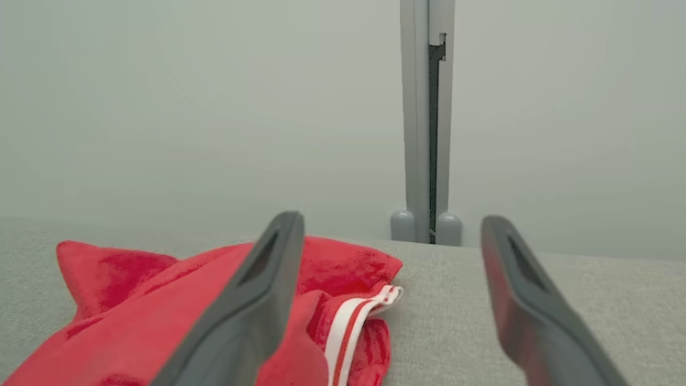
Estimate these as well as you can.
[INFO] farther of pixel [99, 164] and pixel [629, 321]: pixel [99, 164]
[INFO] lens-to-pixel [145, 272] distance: 28.0 cm
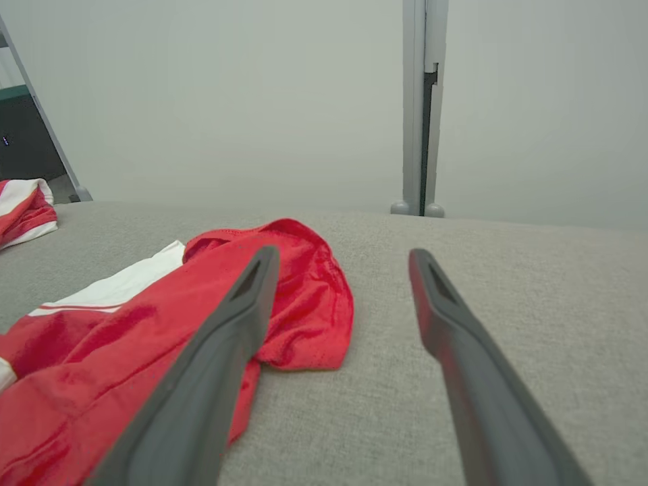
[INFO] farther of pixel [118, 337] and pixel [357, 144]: pixel [357, 144]
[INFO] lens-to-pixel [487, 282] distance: 25.7 cm
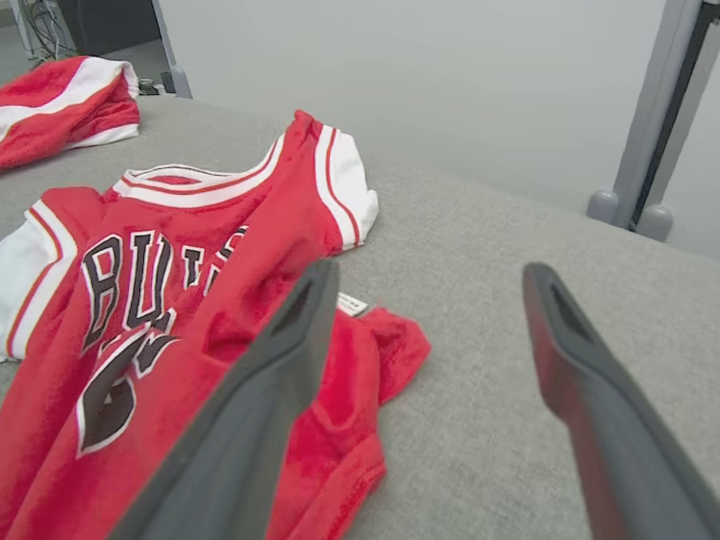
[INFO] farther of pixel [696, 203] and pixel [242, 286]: pixel [696, 203]
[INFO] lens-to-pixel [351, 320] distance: 23.8 cm
